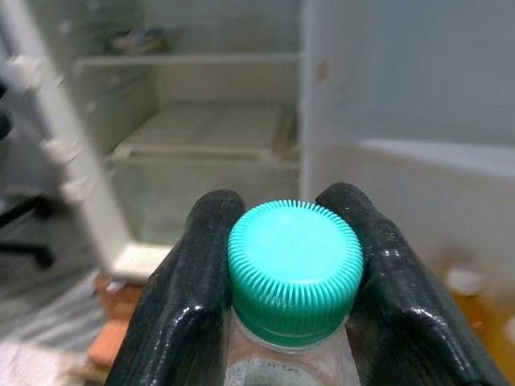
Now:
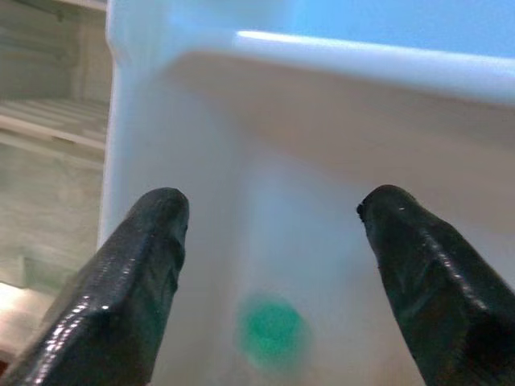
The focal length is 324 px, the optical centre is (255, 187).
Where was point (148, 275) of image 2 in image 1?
on the gripper
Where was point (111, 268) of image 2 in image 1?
on the gripper
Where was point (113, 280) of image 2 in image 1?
on the gripper
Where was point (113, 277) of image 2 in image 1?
on the gripper
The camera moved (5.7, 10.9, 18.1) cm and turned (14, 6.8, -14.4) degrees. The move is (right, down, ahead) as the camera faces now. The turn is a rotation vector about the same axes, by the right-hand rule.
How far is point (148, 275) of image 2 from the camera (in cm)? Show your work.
In image 1: it moves with the camera, so can't triangulate
Depth ≈ 6.3 cm
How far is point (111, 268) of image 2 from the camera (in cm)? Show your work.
In image 1: it moves with the camera, so can't triangulate
Depth ≈ 6.1 cm
